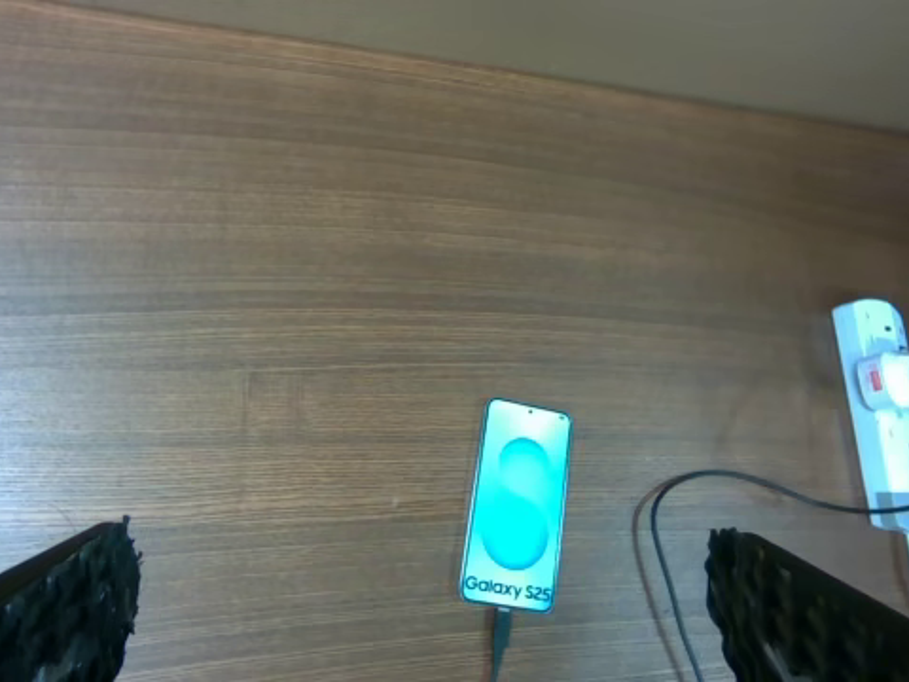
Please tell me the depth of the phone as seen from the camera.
0.452 meters

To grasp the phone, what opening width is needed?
0.071 meters

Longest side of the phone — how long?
0.143 meters

